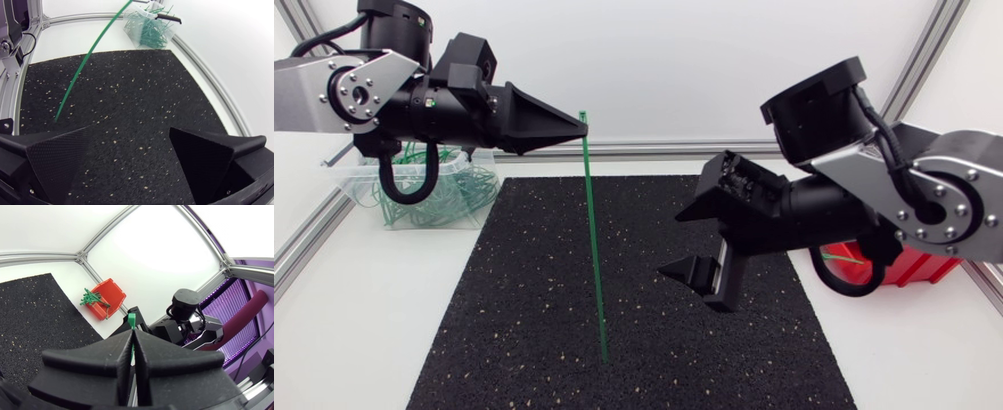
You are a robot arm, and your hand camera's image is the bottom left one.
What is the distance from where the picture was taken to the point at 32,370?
20.9 centimetres

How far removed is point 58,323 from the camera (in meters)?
0.378

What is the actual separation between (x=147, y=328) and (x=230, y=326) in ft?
7.581

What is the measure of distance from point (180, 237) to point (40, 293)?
0.810m

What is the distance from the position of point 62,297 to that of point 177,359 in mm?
531

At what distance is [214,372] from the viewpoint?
0.037m

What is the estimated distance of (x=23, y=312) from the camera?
27.1 cm

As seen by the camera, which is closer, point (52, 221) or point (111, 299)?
point (52, 221)

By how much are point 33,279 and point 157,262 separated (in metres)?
0.688

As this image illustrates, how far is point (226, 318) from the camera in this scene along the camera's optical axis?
2368mm

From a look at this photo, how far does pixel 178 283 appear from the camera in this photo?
0.805 metres

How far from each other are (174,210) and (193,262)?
37.1 centimetres

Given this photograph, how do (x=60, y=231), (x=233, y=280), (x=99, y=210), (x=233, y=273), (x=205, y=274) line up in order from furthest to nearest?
(x=233, y=280)
(x=205, y=274)
(x=233, y=273)
(x=99, y=210)
(x=60, y=231)

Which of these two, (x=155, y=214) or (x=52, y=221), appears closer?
(x=52, y=221)

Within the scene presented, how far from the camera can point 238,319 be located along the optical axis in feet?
5.882

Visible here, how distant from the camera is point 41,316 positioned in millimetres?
326

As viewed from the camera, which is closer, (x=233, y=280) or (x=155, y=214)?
(x=155, y=214)

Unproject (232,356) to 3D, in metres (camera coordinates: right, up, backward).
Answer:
(2.551, -1.371, -2.585)

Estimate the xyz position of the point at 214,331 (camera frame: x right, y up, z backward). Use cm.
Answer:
(28.1, -9.0, -40.6)

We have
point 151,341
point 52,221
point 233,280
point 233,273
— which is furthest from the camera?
point 233,280

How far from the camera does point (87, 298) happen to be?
46.8cm

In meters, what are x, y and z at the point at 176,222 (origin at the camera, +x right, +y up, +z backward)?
(0.260, 0.539, -0.669)

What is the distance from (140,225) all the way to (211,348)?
223.3 cm
